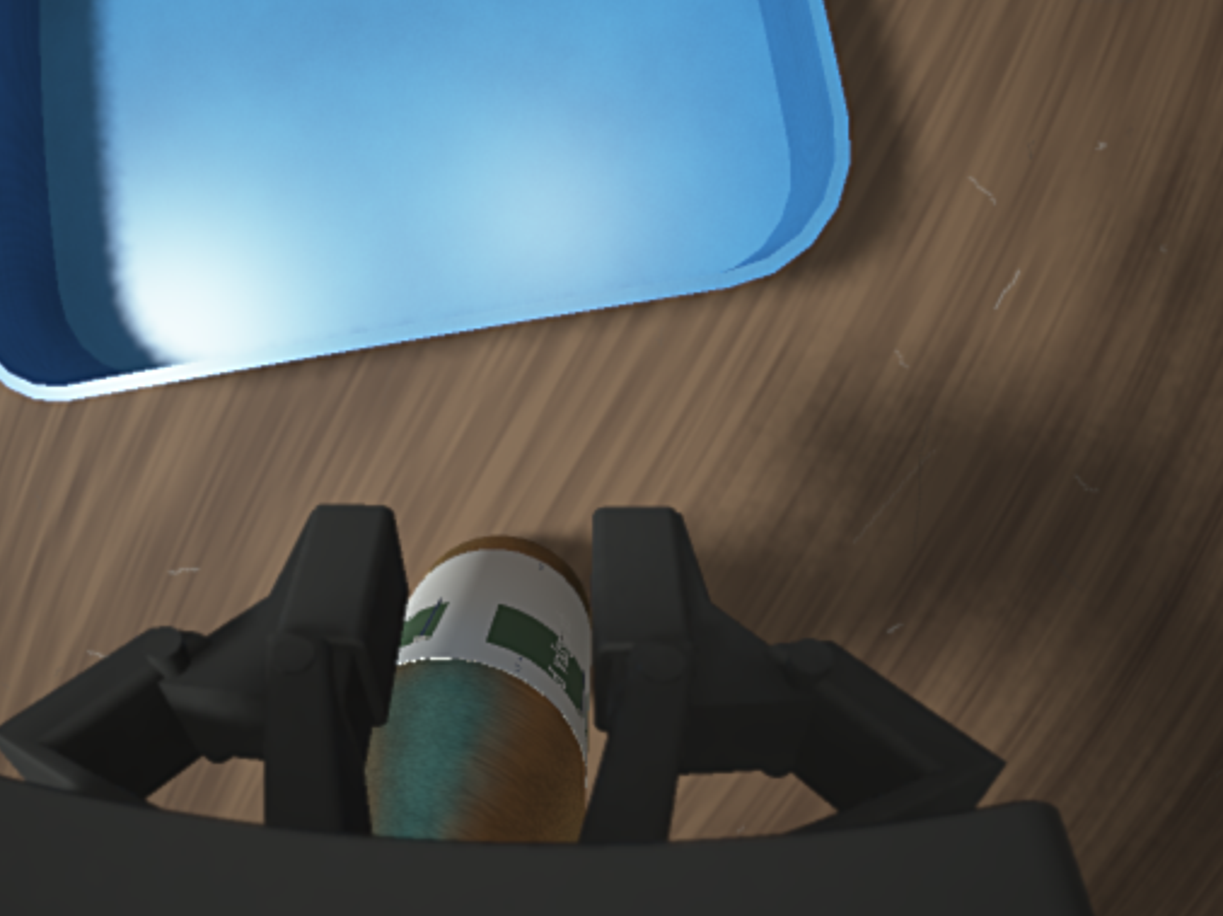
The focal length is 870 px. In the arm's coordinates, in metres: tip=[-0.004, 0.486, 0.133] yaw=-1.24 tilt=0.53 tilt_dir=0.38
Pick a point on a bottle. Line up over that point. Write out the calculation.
Bottle: pixel (487, 702)
Going straight down, the gripper lands at: (552, 418)
Offset right in the picture: about -0.006 m
Offset up in the picture: about -0.036 m
Picture right, in the arm's axes = (cos(yaw), sin(yaw)) = (cos(-1.24), sin(-1.24)) = (0.325, -0.946)
Picture up, in the arm's axes = (-sin(yaw), cos(yaw)) = (0.946, 0.325)
Move = offset right * picture right + offset up * picture up = -0.006 * (0.325, -0.946) + (-0.036) * (0.946, 0.325) = (-0.036, -0.006) m
Target = tip + move = (-0.004, 0.486) + (-0.036, -0.006) = (-0.040, 0.480) m
Length of the move = sqrt((-0.036)^2 + (-0.006)^2) = 0.036 m
Lined up before the move (within 0.02 m)? 0.036 >= 0.02, so no
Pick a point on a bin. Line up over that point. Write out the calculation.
Bin: pixel (366, 25)
Going straight down, the gripper lands at: (552, 418)
Offset right in the picture: about -0.054 m
Offset up in the picture: about 0.114 m
Picture right, in the arm's axes = (cos(yaw), sin(yaw)) = (cos(-1.24), sin(-1.24)) = (0.325, -0.946)
Picture up, in the arm's axes = (-sin(yaw), cos(yaw)) = (0.946, 0.325)
Move = offset right * picture right + offset up * picture up = -0.054 * (0.325, -0.946) + 0.114 * (0.946, 0.325) = (0.090, 0.088) m
Target = tip + move = (-0.004, 0.486) + (0.090, 0.088) = (0.086, 0.574) m
Length of the move = sqrt(0.090^2 + 0.088^2) = 0.126 m
Lined up before the move (within 0.02 m)? 0.126 >= 0.02, so no
